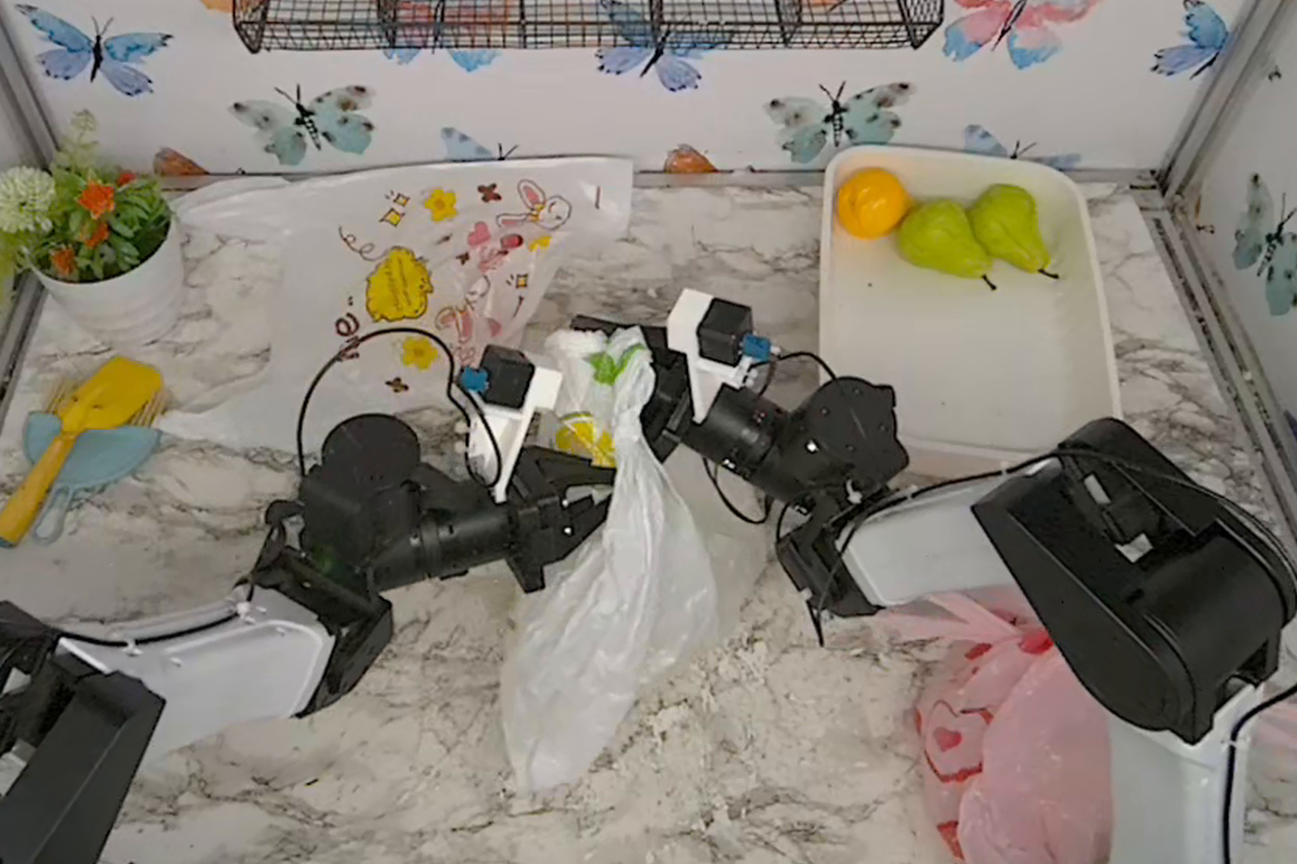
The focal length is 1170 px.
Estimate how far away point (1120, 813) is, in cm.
62.5
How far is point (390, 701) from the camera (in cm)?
89.2
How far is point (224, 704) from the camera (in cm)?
57.3
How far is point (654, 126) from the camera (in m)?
1.225
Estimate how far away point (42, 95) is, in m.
1.174
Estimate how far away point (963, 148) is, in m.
1.240
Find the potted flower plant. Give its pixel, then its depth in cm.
(101, 246), 101.1 cm
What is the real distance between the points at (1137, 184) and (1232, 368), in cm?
23.5
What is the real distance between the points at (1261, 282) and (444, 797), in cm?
89.6
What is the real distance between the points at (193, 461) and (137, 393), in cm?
8.9
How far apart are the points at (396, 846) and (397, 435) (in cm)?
33.5
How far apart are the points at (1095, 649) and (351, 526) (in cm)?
38.4
